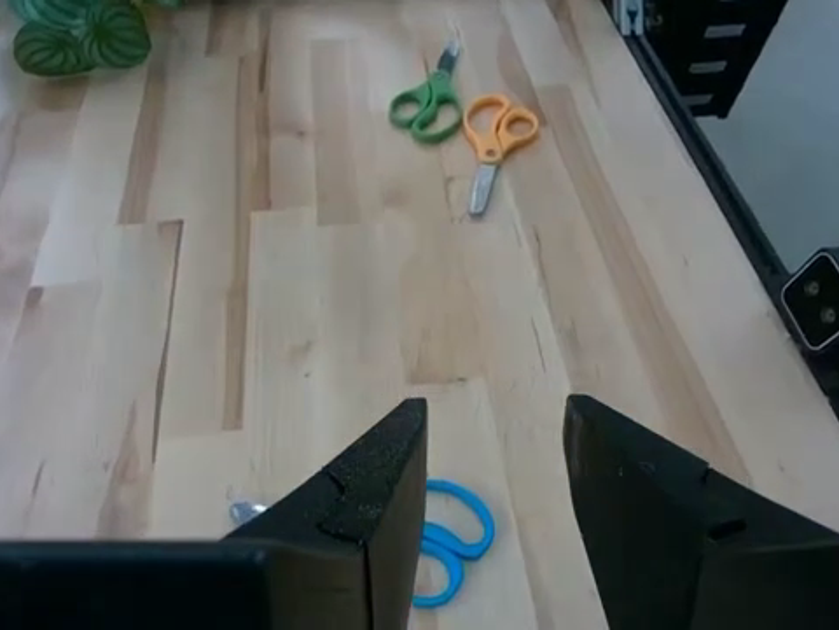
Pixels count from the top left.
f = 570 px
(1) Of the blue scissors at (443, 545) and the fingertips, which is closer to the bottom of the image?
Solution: the blue scissors at (443, 545)
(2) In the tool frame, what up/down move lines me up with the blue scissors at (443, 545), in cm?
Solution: down by 13.3 cm
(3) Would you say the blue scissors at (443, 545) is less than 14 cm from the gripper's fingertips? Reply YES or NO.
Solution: NO
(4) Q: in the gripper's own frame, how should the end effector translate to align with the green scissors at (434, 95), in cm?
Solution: left by 2.0 cm and up by 6.9 cm
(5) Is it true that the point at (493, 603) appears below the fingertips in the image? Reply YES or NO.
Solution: YES
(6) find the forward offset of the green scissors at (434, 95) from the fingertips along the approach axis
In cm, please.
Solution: 37.4 cm
